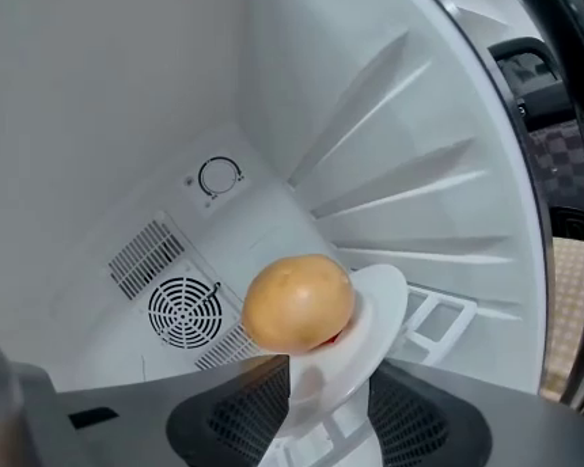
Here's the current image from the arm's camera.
Q1. What's the straight distance from the surface at x=234, y=193 over to the shelf seen at x=440, y=318, in centimeters? Roughly is fine.
A1. 23 cm.

Q2. Say which is nearer to the lens: the surface at x=322, y=166 or the surface at x=234, y=193.
A2. The surface at x=322, y=166.

Q3. How far away does the shelf seen at x=440, y=318 sit from the point where this was shot, in centimeters? Roughly is fine.
A3. 11 cm.

Q4. What's farther from the viewpoint: the surface at x=383, y=217 or the surface at x=409, y=185?
A4. The surface at x=383, y=217.

